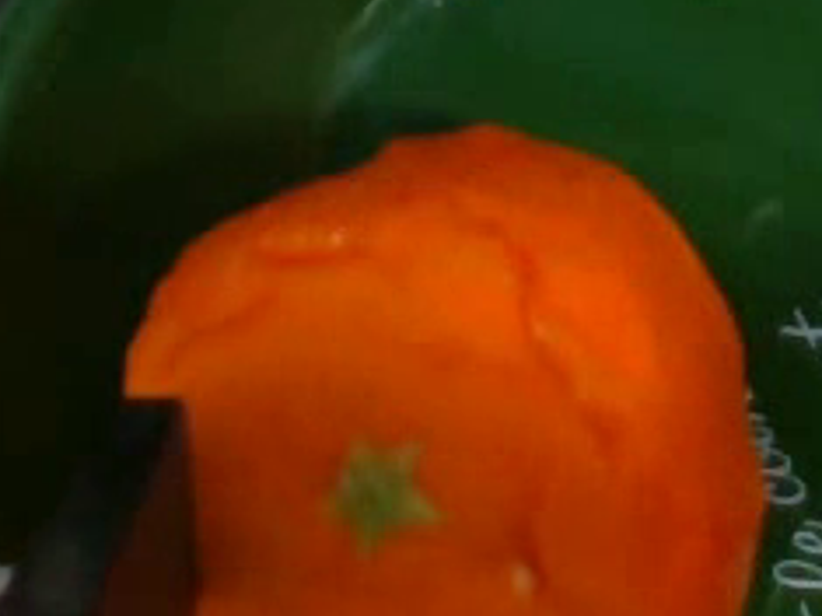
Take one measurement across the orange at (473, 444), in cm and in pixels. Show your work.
Real size: about 5.9 cm
Endpoints: (139, 326), (758, 546)
Apparent size = sqrt((758 - 139)^2 + (546 - 326)^2) = 657 px
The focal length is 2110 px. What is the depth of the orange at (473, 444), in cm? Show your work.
Depth = focal length * real size / apparent size = 2110 * 5.9 / 657 = 18.9 cm
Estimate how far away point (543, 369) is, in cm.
17.9
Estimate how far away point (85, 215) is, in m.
0.222
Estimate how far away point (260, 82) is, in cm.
22.9
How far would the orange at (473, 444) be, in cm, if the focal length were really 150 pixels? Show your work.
Depth = focal length * real size / apparent size = 150 * 5.9 / 657 = 1.3 cm
